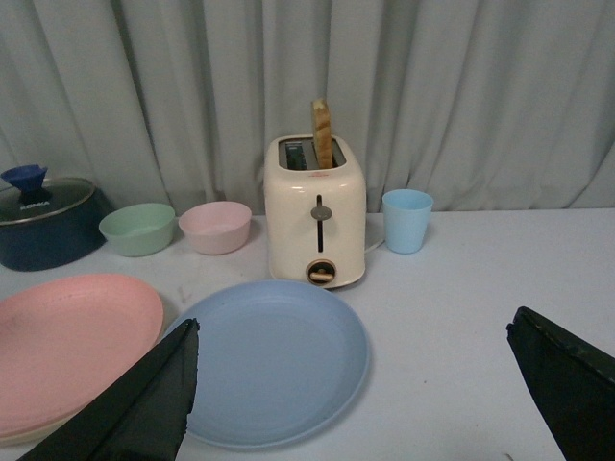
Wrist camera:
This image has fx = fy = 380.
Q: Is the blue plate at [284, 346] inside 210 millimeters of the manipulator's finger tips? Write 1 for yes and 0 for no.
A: 0
